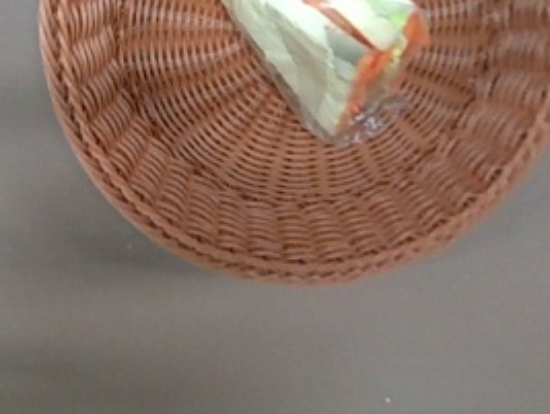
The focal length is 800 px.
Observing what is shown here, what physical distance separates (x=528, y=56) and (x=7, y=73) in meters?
0.304

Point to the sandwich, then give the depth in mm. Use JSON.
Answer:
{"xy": [303, 7], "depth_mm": 380}

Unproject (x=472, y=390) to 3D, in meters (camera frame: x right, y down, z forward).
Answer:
(0.139, 0.131, 0.581)

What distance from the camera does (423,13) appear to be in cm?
47.4

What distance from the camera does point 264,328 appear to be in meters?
0.552

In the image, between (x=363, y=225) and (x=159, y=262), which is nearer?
(x=363, y=225)

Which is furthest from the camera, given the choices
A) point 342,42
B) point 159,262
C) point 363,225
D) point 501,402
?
point 501,402

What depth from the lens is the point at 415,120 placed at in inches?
19.48

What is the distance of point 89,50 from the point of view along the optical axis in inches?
17.57

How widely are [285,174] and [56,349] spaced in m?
0.204

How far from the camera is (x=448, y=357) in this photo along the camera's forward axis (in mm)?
570

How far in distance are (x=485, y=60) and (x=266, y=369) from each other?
0.815ft

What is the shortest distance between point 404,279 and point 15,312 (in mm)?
266

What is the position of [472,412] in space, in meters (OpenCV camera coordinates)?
(0.141, 0.149, 0.587)

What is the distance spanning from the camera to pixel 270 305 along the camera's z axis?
21.51 inches

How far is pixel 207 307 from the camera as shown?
21.37 inches

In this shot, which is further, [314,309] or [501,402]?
[501,402]

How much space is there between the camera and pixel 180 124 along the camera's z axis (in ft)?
1.588
